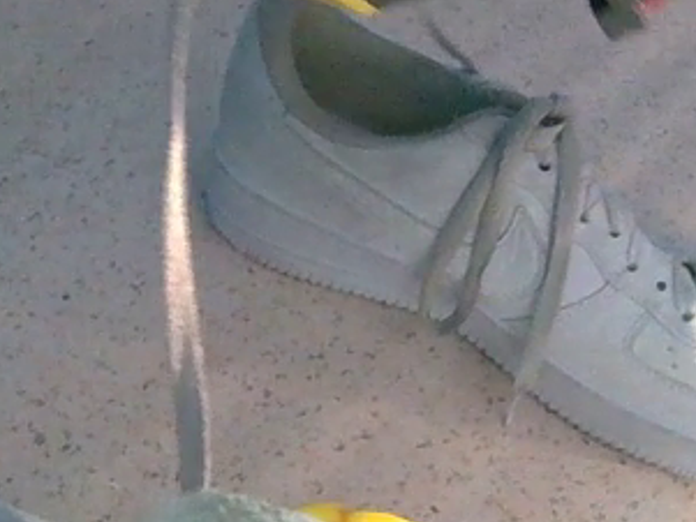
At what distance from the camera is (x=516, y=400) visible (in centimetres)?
36.6

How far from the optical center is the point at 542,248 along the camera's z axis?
0.335 meters

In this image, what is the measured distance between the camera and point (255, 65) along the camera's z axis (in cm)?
33.1

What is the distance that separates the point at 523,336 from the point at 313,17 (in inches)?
5.84

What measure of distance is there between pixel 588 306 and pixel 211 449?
150 mm

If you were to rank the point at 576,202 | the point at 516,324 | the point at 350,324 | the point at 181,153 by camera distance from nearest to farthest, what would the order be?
the point at 576,202, the point at 516,324, the point at 350,324, the point at 181,153

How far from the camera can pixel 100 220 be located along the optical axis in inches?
15.31

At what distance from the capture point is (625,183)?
1.568 feet

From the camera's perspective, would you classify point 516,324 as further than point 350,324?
No

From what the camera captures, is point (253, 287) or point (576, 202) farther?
point (253, 287)

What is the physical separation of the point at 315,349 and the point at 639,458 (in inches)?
5.50

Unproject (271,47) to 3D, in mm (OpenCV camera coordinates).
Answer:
(-28, -78, 324)

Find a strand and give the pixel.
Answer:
[186, 282]

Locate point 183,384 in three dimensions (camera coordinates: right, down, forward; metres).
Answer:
(-0.062, 0.047, 0.341)

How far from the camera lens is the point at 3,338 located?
0.344 m

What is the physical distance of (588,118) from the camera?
0.505m

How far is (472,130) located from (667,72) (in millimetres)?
278

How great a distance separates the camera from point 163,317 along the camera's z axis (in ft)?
1.199
